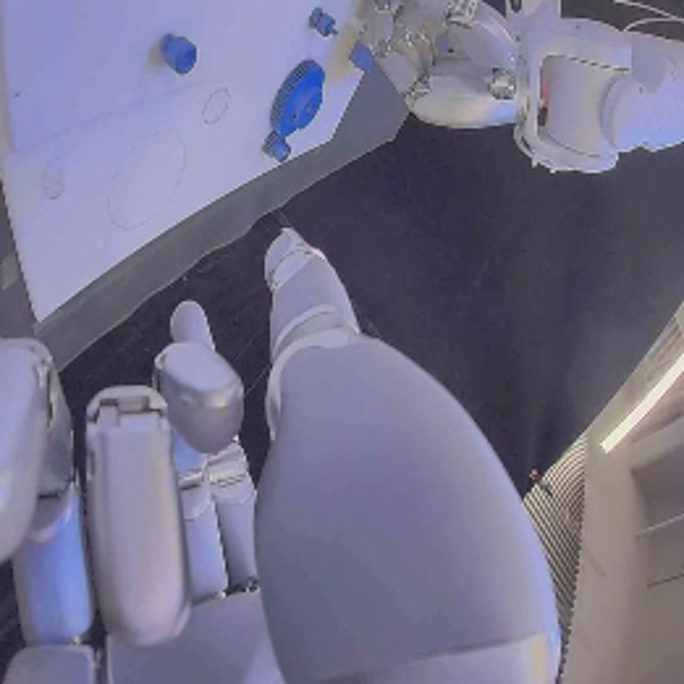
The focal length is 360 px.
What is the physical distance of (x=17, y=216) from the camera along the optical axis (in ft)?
0.39

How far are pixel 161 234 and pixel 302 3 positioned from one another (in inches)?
7.00

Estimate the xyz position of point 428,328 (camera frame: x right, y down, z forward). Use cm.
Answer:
(26.5, -3.4, 107.8)

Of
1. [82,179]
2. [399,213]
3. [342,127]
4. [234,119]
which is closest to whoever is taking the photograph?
[82,179]

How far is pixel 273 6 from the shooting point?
0.611 feet

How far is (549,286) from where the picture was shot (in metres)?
1.00

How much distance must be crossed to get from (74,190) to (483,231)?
1.03m

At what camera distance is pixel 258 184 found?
0.36 metres

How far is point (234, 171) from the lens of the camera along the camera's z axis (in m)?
0.29

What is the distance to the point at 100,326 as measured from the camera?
252 mm

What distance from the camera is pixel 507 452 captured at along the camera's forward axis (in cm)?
116.2

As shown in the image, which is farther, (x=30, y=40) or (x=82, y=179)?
(x=82, y=179)

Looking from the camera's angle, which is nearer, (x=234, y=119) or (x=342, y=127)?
(x=234, y=119)

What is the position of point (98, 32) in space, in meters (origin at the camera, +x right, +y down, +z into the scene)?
(-0.086, -0.096, 0.094)

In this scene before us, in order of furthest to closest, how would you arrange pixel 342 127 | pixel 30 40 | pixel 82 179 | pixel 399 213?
pixel 399 213
pixel 342 127
pixel 82 179
pixel 30 40

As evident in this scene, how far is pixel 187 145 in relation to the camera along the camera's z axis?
8.32 inches

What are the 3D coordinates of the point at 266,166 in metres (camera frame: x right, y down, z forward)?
(-0.073, -0.143, 0.336)

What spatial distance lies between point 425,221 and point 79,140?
0.97 meters

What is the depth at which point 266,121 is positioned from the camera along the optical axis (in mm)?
280

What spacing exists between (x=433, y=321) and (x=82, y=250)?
3.263 feet

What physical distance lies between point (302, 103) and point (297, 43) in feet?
0.14

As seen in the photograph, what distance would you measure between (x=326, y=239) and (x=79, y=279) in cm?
88.9
